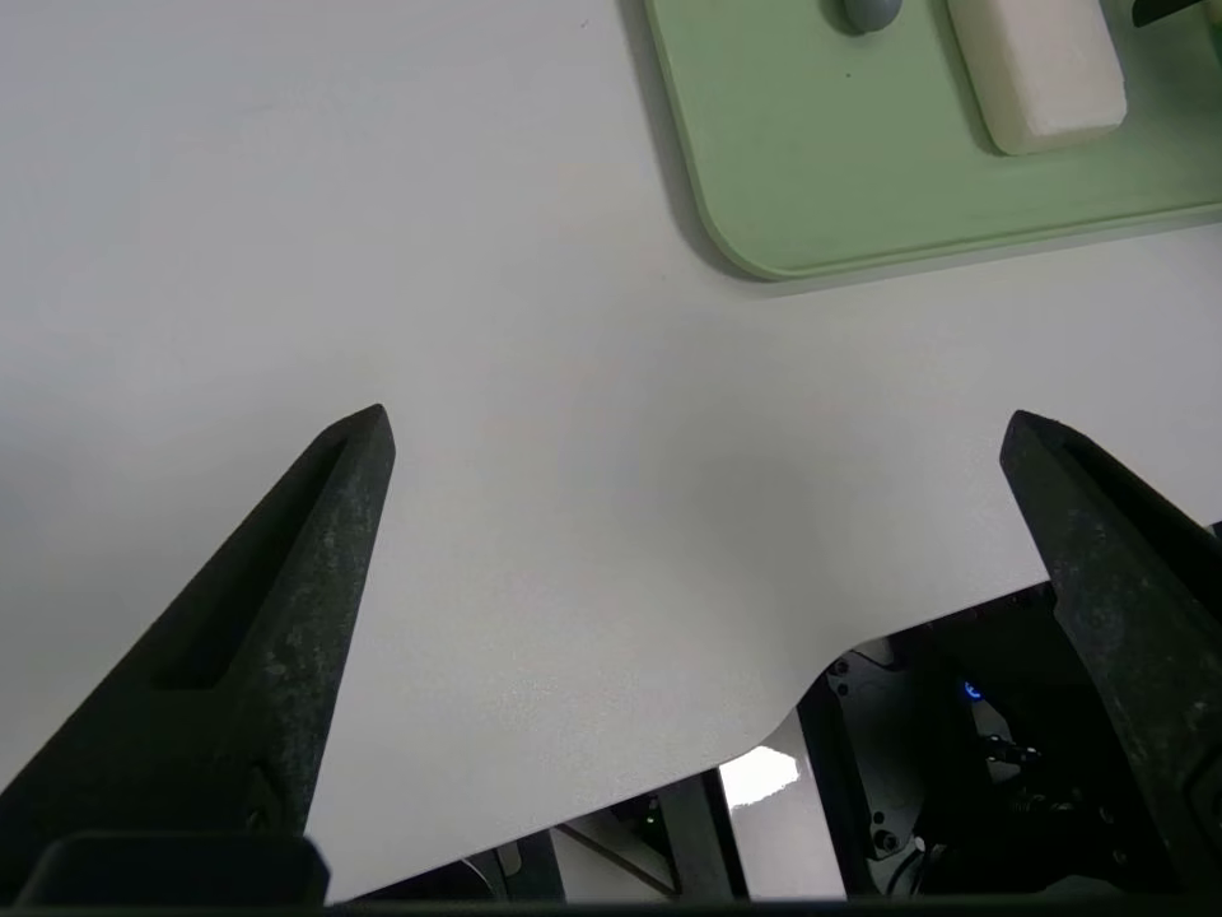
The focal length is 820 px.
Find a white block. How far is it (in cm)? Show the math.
Pixel: (1038, 46)
Opposite edges: (972, 84), (1111, 42)
Size in pixels = sqrt((1111 - 972)^2 + (84 - 42)^2) = 145 px
Actual size ≈ 6.3 cm
Distance from the camera = focal length * actual size / size in pixels = 820 * 6.3 / 145 = 35.6 cm
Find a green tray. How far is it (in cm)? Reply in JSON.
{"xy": [850, 176], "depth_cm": 33.9}
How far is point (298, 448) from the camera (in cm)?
26.7
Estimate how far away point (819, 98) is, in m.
0.340
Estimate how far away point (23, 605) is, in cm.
23.9
